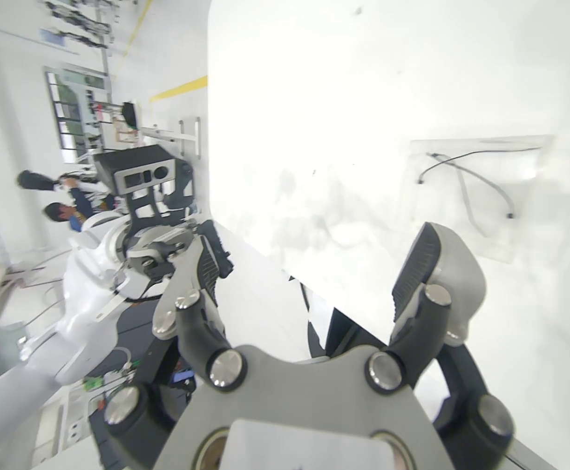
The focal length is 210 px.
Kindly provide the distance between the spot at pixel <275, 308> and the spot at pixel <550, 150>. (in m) approximately 1.81m
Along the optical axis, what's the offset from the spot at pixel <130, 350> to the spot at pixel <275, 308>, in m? approximately -1.82m
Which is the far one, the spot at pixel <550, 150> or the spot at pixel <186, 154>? the spot at pixel <186, 154>
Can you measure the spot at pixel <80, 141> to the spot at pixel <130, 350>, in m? approximately 4.26m
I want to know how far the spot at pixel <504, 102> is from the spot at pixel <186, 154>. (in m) approximately 3.36m
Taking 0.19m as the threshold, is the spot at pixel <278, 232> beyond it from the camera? yes
